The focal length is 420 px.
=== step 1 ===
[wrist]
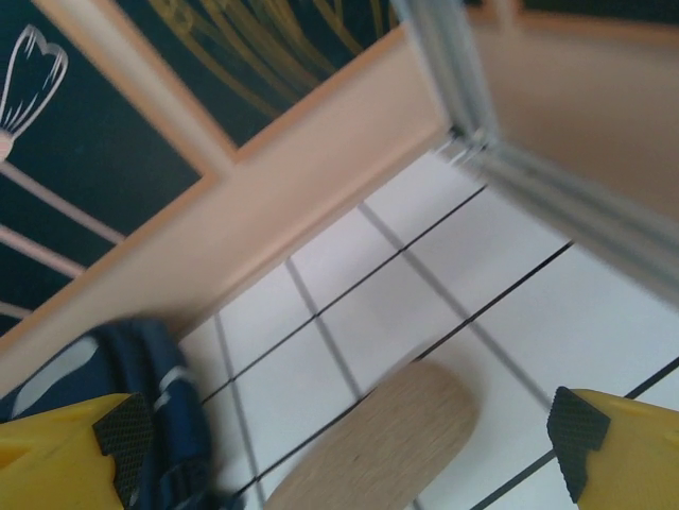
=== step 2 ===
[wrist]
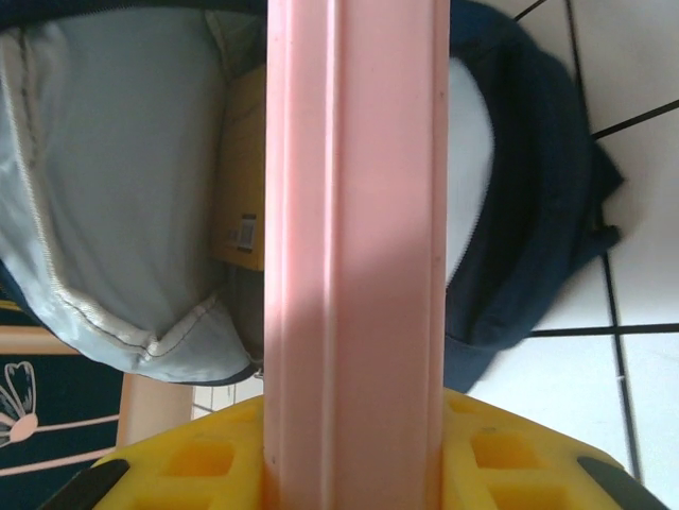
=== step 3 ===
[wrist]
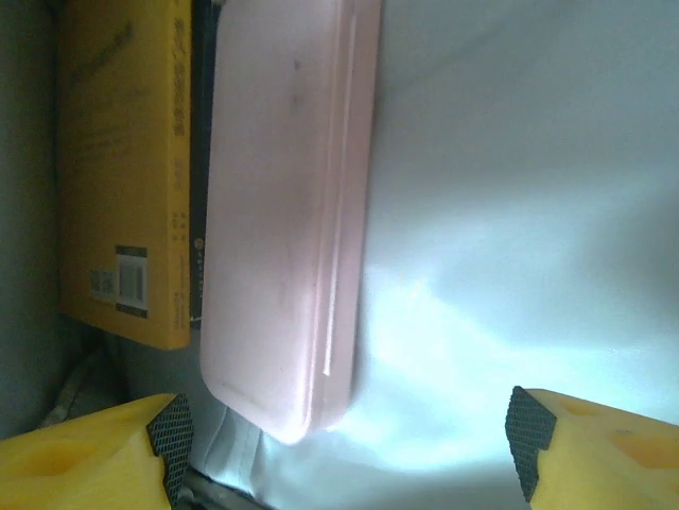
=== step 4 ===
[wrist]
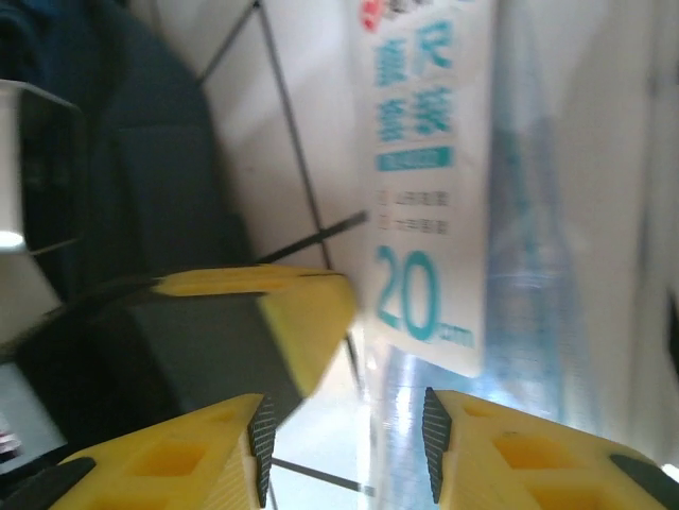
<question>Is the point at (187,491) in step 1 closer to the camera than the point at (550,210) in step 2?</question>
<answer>nope</answer>
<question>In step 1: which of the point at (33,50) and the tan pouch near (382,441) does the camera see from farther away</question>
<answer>point at (33,50)</answer>
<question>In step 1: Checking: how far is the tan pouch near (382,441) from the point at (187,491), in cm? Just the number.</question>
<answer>15.0</answer>
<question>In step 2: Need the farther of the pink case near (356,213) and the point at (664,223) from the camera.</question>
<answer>point at (664,223)</answer>
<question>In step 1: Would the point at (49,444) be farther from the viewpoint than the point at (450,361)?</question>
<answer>nope</answer>
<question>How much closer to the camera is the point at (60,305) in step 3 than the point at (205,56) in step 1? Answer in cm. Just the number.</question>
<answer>7.7</answer>
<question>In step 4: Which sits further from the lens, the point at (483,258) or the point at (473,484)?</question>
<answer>point at (483,258)</answer>
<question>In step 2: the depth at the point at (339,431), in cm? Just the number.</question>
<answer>6.1</answer>
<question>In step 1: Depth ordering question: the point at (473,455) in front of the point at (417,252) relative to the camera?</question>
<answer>yep</answer>
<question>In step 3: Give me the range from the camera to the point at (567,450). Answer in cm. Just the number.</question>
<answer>6.9</answer>
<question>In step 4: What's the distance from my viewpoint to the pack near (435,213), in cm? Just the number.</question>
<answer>11.8</answer>
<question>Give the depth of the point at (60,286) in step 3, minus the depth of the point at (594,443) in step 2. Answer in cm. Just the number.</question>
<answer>8.9</answer>
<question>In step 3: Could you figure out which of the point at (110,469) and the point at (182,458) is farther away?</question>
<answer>point at (182,458)</answer>
